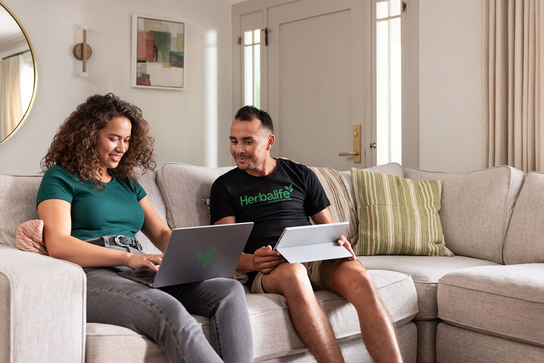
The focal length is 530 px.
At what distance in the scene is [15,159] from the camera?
3.41 m

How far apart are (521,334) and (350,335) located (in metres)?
0.59

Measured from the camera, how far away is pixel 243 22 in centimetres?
445

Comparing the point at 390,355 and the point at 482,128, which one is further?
the point at 482,128

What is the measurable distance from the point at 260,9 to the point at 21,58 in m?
1.87

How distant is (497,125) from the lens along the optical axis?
299 centimetres

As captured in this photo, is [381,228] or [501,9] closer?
[381,228]

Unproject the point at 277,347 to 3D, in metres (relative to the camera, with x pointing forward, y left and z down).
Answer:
(1.64, -0.02, 0.51)

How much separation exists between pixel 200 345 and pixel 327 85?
2.91 meters

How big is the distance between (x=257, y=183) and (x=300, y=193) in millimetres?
189

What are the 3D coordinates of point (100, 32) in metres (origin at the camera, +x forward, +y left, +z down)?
(3.80, 1.22, -1.06)

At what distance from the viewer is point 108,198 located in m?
1.75

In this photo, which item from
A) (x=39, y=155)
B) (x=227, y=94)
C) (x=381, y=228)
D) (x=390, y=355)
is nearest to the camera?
(x=390, y=355)

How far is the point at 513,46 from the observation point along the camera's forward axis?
294 centimetres

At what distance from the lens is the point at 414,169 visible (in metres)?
3.02

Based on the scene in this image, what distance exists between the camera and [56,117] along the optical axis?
360cm

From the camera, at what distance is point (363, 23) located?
372 cm

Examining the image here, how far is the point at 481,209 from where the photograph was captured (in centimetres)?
255

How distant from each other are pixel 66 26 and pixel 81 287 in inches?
111

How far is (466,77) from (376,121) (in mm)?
679

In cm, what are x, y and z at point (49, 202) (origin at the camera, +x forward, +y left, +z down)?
(161, 67, 6)

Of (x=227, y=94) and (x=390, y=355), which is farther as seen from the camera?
(x=227, y=94)

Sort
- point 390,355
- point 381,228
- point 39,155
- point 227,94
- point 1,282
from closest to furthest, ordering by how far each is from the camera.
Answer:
point 1,282, point 390,355, point 381,228, point 39,155, point 227,94
